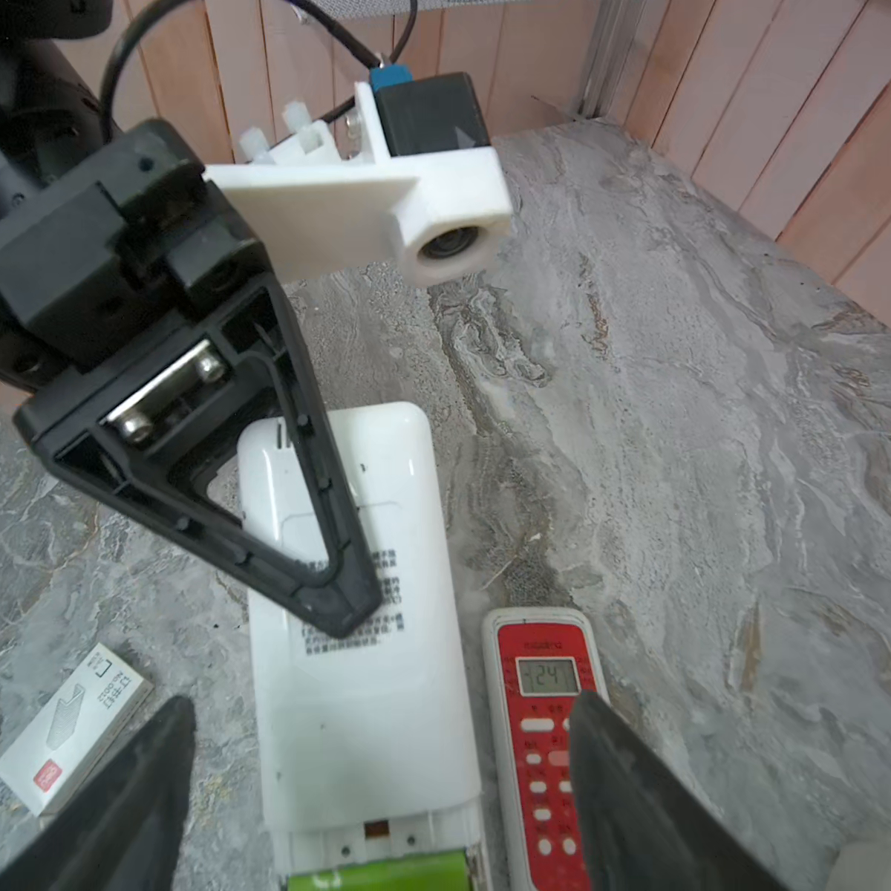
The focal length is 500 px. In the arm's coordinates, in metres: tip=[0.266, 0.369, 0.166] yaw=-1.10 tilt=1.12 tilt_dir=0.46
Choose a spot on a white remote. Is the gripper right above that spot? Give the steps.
White remote: at (359, 693)
Where the gripper would land: (372, 746)
Gap right in the image ≈ -0.004 m
Gap up in the image ≈ 0.011 m
Image right, in the arm's axes = (cos(yaw), sin(yaw)) = (cos(-1.10), sin(-1.10)) = (0.454, -0.891)
Image up, in the arm's axes = (-sin(yaw), cos(yaw)) = (0.891, 0.454)
Move = gap right · image right + gap up · image up = -0.004 · (0.454, -0.891) + 0.011 · (0.891, 0.454) = (0.008, 0.009) m
Target = tip + move = (0.266, 0.369) + (0.008, 0.009) = (0.274, 0.378) m
Length of the move = √(0.008² + 0.009²) = 0.012 m
Lined up (within 0.02 m)? 0.012 < 0.02, so yes
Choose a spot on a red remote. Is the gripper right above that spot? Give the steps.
Red remote: at (546, 717)
Where the gripper would land: (372, 746)
Gap right in the image ≈ 0.078 m
Gap up in the image ≈ 0.023 m
Image right, in the arm's axes = (cos(yaw), sin(yaw)) = (cos(-1.10), sin(-1.10)) = (0.454, -0.891)
Image up, in the arm's axes = (-sin(yaw), cos(yaw)) = (0.891, 0.454)
Move = gap right · image right + gap up · image up = 0.078 · (0.454, -0.891) + 0.023 · (0.891, 0.454) = (0.056, -0.059) m
Target = tip + move = (0.266, 0.369) + (0.056, -0.059) = (0.322, 0.310) m
Length of the move = √(0.056² + (-0.059)²) = 0.081 m
Lined up (within 0.02 m)? 0.081 ≥ 0.02, so no
